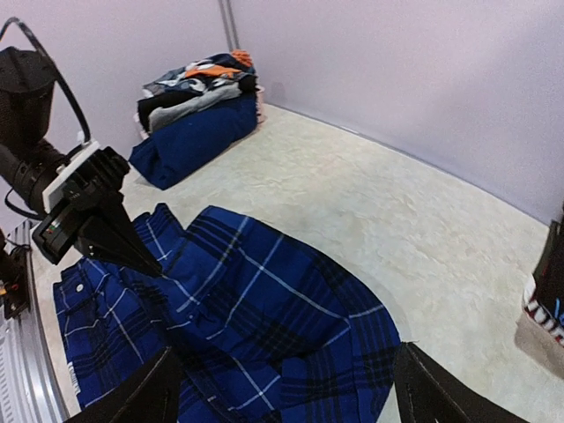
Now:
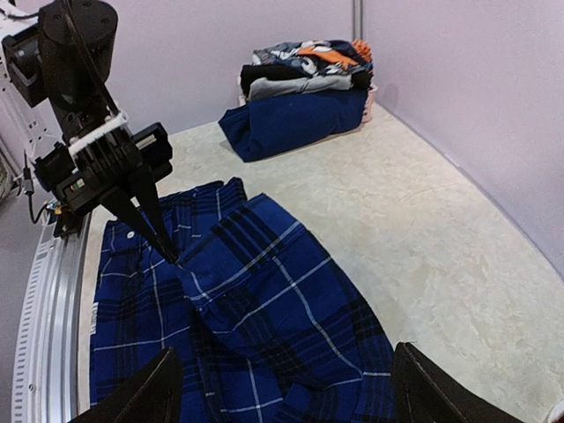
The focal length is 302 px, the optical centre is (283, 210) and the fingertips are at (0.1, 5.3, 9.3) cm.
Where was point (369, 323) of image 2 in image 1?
[337, 271]
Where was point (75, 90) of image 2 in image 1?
[22, 143]
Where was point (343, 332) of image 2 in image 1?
[319, 288]
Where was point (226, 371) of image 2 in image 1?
[217, 373]
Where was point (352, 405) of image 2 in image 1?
[347, 355]
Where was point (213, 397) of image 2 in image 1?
[216, 400]
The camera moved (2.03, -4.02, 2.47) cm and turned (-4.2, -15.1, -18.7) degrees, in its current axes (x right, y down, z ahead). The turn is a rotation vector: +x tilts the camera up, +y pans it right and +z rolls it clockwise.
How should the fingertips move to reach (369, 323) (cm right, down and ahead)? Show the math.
In image 1: (337, 271)
Lens distortion: too large to triangulate
Depth by eye ~ 24.1 cm
Right of the camera ~ 7.4 cm
Down from the camera ~ 9.8 cm
From the fingertips = (right, down, depth) - fingertips = (7.4, 9.8, 24.1) - (0.1, 5.3, 9.3) = (7.3, 4.5, 14.8) cm
Between the fingers? no
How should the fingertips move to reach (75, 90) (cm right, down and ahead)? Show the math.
In image 1: (22, 143)
Lens distortion: too large to triangulate
Depth by eye ~ 18.2 cm
Right of the camera ~ -16.2 cm
Down from the camera ~ -9.3 cm
From the fingertips = (right, down, depth) - fingertips = (-16.2, -9.3, 18.2) - (0.1, 5.3, 9.3) = (-16.3, -14.6, 8.9) cm
Between the fingers? no
